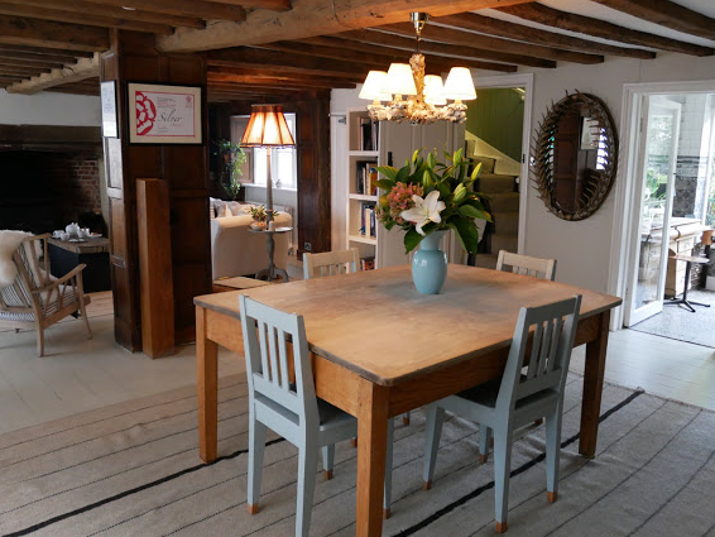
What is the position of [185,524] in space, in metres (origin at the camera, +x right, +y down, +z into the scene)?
(-0.67, 1.00, 2.42)

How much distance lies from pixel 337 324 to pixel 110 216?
277 centimetres

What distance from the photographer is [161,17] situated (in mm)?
3448

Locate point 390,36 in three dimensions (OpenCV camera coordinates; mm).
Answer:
(207, -1433, 3751)

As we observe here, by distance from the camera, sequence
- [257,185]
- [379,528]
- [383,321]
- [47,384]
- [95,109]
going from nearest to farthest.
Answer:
[379,528]
[383,321]
[47,384]
[95,109]
[257,185]

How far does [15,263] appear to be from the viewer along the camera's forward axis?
4175 millimetres

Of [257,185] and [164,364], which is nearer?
[164,364]

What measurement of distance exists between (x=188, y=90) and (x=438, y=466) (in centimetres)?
302

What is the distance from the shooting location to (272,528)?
240 cm

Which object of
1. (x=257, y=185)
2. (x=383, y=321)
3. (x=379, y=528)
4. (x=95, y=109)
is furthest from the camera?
(x=257, y=185)

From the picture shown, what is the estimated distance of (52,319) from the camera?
4435 millimetres

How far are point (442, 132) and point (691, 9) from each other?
116 inches

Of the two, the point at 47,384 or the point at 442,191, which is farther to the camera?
the point at 47,384

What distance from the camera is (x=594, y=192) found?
15.7 ft

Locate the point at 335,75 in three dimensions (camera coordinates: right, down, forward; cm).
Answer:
(-20, -172, 543)

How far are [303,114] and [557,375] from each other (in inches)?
225

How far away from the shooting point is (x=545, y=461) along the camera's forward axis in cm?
291

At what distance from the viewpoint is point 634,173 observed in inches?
185

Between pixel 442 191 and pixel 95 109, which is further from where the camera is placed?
pixel 95 109

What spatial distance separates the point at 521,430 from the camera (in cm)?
317

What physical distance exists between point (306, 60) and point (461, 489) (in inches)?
139

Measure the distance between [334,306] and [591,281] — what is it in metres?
3.03

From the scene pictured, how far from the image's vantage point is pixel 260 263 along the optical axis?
6492 millimetres
